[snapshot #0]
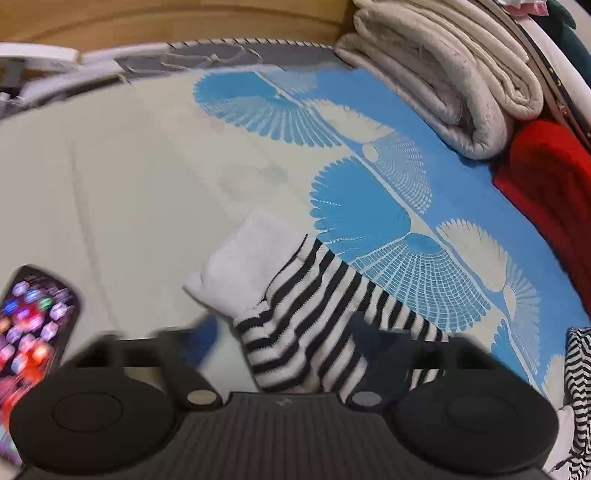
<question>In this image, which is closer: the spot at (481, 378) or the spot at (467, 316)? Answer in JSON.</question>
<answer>{"answer": "spot at (481, 378)"}</answer>
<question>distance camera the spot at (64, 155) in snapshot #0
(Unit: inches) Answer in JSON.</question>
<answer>{"answer_in": 10.2}</answer>
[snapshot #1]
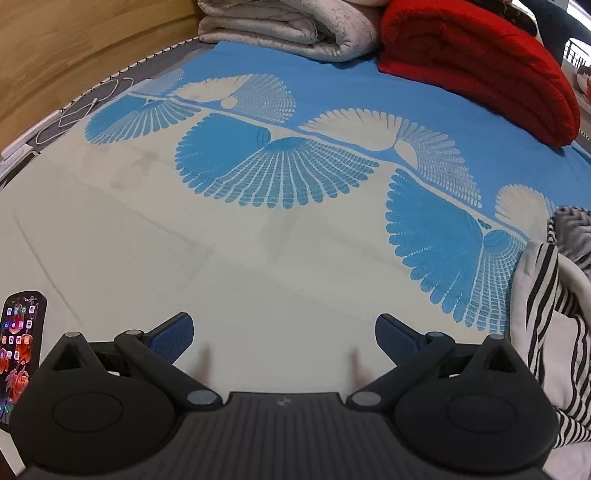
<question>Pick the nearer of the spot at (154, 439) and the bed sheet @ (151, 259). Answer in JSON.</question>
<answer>{"answer": "spot at (154, 439)"}</answer>
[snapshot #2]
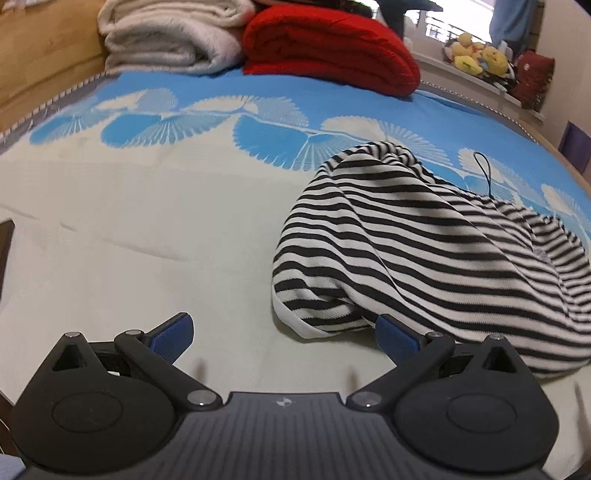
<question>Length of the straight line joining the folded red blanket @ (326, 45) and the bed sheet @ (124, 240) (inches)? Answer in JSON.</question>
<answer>{"answer_in": 31.8}</answer>
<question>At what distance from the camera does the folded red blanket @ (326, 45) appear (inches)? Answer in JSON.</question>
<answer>{"answer_in": 28.5}</answer>
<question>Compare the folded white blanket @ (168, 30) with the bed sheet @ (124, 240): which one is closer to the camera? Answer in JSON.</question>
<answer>{"answer": "bed sheet"}</answer>
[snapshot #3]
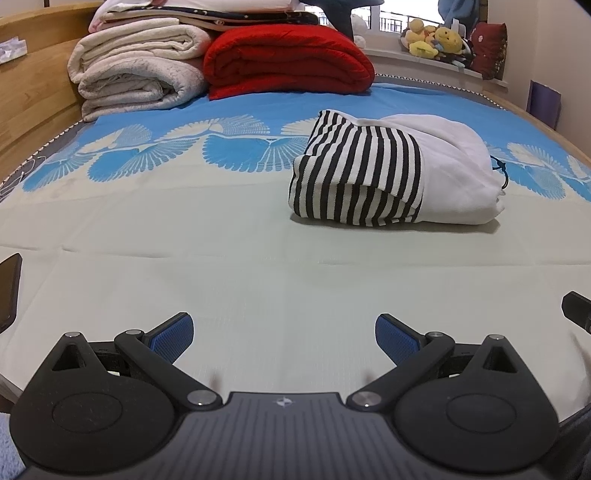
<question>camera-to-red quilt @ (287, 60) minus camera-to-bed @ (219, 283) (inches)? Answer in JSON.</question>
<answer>{"answer_in": 20.8}</answer>
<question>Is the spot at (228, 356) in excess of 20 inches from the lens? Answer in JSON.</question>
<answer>{"answer": false}</answer>
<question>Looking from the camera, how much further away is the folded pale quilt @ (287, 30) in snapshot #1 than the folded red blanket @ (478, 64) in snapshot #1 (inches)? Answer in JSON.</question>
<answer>{"answer_in": 5.5}</answer>
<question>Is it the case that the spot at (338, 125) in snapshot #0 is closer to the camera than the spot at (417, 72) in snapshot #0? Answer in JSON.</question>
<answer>{"answer": true}</answer>
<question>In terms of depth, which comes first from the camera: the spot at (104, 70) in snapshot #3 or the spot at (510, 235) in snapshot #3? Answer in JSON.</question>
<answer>{"answer": "spot at (510, 235) in snapshot #3"}</answer>
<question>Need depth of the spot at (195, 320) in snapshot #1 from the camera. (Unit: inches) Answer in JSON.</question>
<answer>{"answer_in": 8.9}</answer>
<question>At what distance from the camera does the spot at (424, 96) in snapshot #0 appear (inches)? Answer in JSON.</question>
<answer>{"answer_in": 24.2}</answer>
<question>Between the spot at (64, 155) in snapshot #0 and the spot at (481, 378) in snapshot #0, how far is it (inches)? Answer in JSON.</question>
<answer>{"answer_in": 16.8}</answer>
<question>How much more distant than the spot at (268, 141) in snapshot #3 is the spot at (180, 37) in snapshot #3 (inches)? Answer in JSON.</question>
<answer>{"answer_in": 9.0}</answer>
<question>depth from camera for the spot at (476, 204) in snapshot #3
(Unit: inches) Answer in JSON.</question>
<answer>{"answer_in": 12.5}</answer>
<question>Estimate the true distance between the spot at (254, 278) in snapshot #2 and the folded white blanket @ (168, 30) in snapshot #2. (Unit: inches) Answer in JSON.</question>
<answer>{"answer_in": 36.8}</answer>
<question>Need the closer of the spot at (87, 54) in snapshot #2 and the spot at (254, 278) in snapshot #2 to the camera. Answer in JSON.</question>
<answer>{"answer": "spot at (254, 278) in snapshot #2"}</answer>
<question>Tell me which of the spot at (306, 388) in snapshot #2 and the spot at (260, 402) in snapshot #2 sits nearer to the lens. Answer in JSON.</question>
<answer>{"answer": "spot at (260, 402) in snapshot #2"}</answer>
